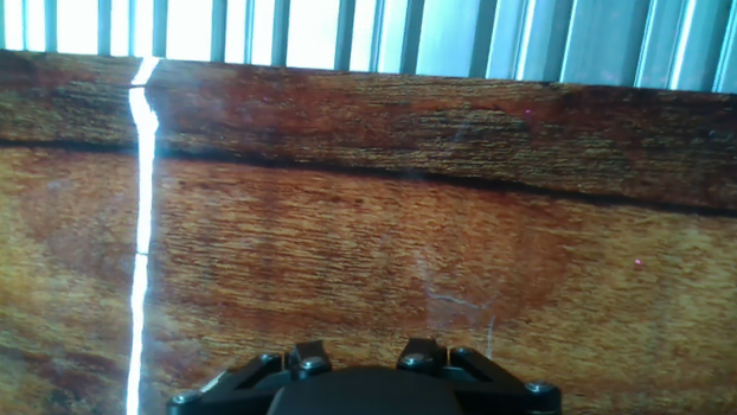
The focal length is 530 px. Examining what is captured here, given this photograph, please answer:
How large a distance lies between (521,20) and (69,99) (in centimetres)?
29.2

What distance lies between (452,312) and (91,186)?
255mm

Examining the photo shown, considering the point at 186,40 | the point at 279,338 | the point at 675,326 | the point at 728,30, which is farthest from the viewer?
the point at 279,338

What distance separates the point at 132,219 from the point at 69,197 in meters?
0.049

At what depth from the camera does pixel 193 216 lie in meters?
0.355

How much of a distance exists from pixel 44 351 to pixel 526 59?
39.2 cm

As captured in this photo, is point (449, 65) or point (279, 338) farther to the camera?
point (279, 338)

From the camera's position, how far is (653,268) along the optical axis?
0.988 ft

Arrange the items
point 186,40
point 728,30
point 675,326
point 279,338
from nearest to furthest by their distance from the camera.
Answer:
point 728,30
point 675,326
point 186,40
point 279,338

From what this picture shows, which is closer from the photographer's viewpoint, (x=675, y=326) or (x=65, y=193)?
(x=675, y=326)

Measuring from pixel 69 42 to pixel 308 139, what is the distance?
0.568 feet

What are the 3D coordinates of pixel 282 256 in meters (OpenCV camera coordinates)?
(-0.056, 0.032, 0.347)

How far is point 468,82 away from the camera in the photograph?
303 millimetres

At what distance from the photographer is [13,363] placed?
40.9cm

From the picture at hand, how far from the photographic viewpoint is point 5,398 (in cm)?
41.8

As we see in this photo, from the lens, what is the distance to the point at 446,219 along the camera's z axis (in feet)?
1.052

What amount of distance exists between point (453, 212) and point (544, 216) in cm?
5.2

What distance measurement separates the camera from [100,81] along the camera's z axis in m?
0.351

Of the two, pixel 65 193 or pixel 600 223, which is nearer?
pixel 600 223

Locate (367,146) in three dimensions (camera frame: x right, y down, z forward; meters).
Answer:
(0.000, -0.037, 0.322)

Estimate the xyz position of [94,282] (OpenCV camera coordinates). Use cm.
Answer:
(-19.3, 5.3, 38.1)

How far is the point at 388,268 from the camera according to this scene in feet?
1.095

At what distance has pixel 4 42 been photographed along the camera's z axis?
1.186ft
